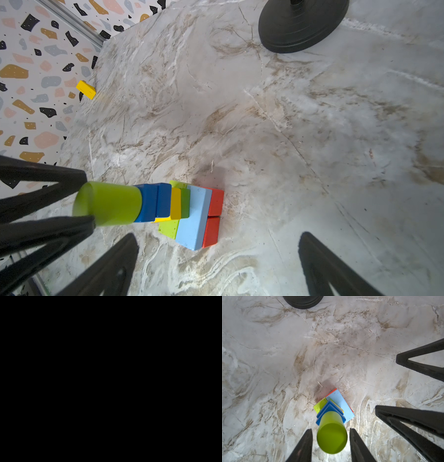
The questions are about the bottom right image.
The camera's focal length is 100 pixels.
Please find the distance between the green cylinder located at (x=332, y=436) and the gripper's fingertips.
approximately 0.2 cm
